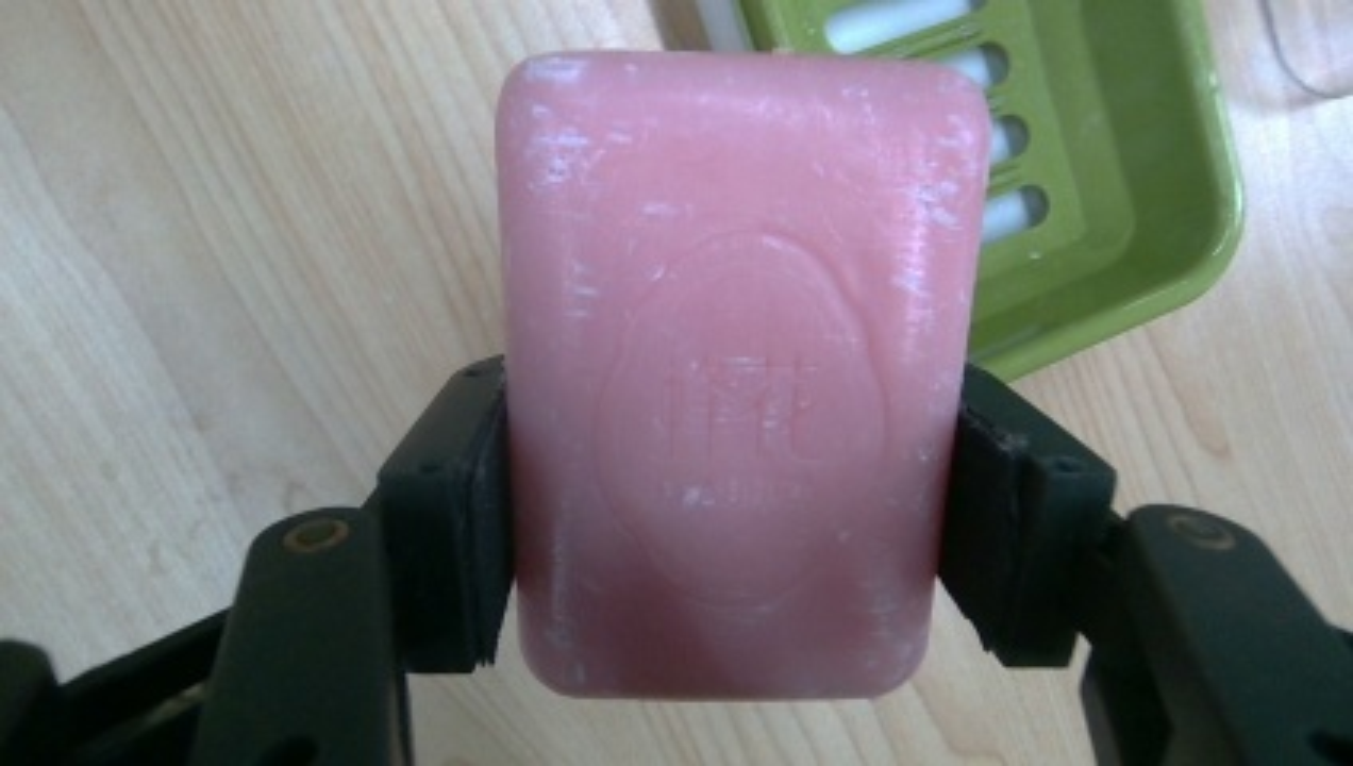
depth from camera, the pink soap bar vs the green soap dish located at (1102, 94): closer
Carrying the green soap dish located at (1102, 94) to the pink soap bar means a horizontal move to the left in the frame.
